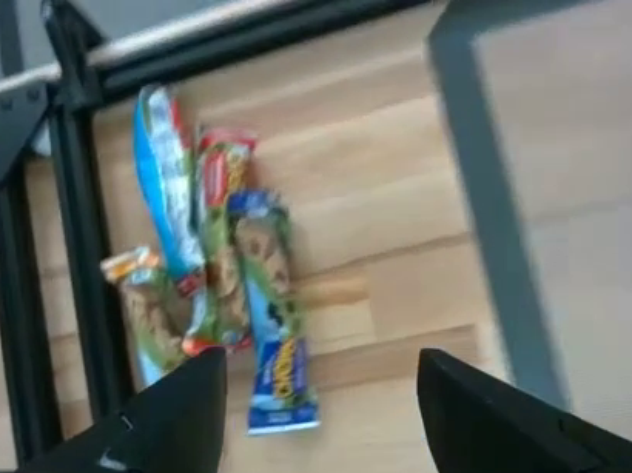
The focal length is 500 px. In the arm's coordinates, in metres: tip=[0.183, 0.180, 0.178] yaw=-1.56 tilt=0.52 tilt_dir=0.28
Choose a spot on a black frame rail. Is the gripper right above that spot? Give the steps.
Black frame rail: pixel (62, 102)
Where the gripper would land: (343, 363)
Error right in the image ≈ -0.169 m
Error up in the image ≈ 0.161 m
Image right, in the arm's axes = (cos(yaw), sin(yaw)) = (cos(-1.56), sin(-1.56)) = (0.011, -1.000)
Image up, in the arm's axes = (-sin(yaw), cos(yaw)) = (1.000, 0.011)
Move = error right × image right + error up × image up = -0.169 × (0.011, -1.000) + 0.161 × (1.000, 0.011) = (0.159, 0.171) m
New position = tip + move = (0.183, 0.180) + (0.159, 0.171) = (0.342, 0.351) m
Length of the move = √(0.159² + 0.171²) = 0.233 m
Lined up (within 0.02 m)? 0.233 ≥ 0.02, so no
